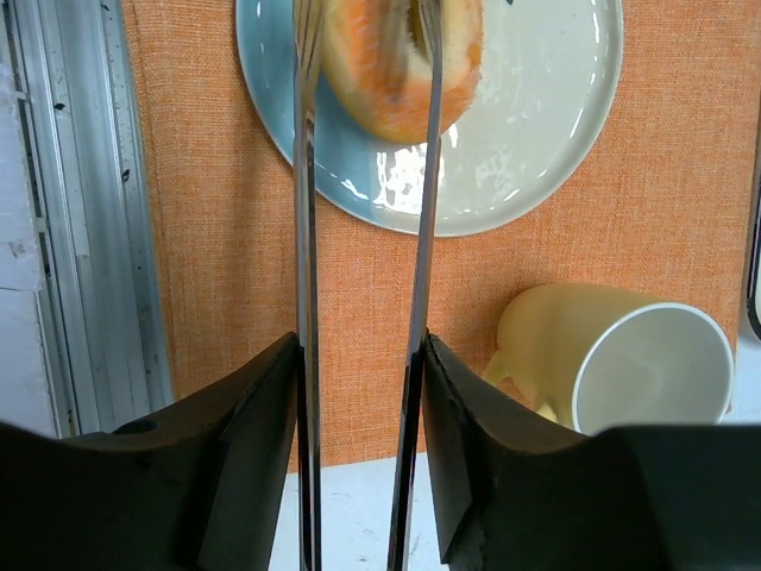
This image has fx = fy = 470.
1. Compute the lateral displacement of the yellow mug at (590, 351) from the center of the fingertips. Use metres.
Close to 0.094 metres to the right.
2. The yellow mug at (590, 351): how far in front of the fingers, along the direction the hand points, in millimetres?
23 millimetres in the pointing direction.
